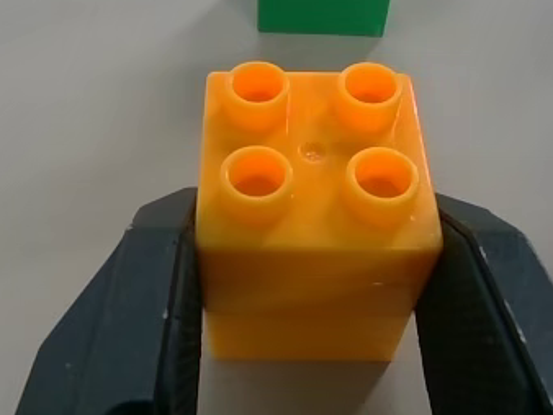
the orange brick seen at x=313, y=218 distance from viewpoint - 83 mm
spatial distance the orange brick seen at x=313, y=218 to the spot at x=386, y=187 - 11 mm
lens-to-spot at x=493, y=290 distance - 71 mm
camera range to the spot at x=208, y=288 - 88 mm
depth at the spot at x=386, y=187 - 85 mm
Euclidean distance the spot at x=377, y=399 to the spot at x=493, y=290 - 31 mm
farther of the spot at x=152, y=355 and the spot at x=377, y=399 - the spot at x=377, y=399
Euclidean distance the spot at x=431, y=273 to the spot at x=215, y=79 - 41 mm
